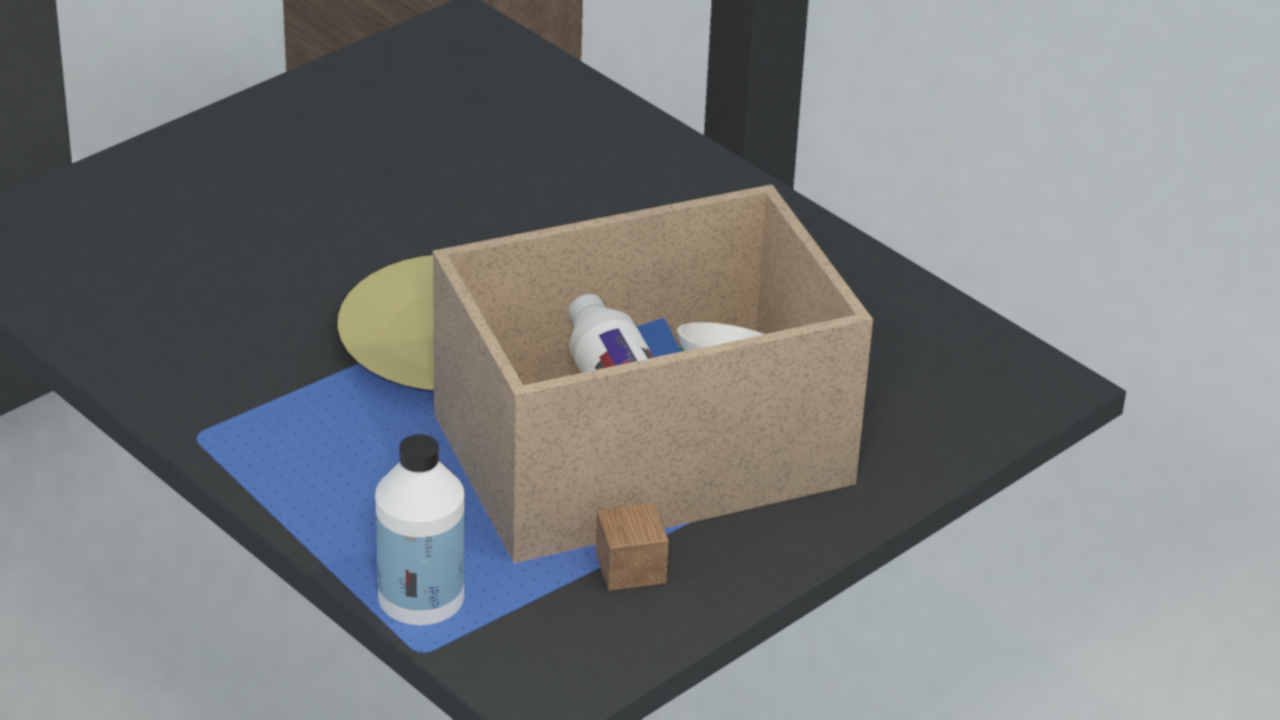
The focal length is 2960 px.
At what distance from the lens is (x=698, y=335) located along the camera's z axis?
8.091 feet

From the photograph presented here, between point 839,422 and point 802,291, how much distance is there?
12.1 centimetres

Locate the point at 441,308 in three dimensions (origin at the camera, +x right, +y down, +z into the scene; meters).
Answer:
(-0.161, -0.042, 2.405)

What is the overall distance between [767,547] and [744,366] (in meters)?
0.159

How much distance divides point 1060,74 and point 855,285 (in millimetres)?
2025

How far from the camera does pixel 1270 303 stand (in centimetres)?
414.1

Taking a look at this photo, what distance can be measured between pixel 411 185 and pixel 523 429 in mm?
558

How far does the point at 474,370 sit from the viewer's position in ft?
7.699

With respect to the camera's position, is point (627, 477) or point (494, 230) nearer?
point (627, 477)

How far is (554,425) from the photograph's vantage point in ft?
7.485

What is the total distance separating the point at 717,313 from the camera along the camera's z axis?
2537 mm

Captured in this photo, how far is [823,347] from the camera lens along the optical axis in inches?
92.11

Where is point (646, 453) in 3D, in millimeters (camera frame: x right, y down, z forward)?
(5, 74, 2335)

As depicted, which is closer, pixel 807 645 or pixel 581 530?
pixel 581 530

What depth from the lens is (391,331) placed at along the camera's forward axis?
2.582 m

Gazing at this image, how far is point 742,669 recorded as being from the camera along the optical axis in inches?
138.37

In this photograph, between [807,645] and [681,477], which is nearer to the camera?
[681,477]
